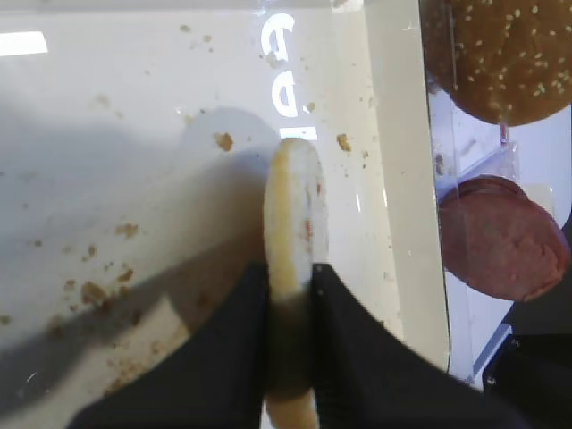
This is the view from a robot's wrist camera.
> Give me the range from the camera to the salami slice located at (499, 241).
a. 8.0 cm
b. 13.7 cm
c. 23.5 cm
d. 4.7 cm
c
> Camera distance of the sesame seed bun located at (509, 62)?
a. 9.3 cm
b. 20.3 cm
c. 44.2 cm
b
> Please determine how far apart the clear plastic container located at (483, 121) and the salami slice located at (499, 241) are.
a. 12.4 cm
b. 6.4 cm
b
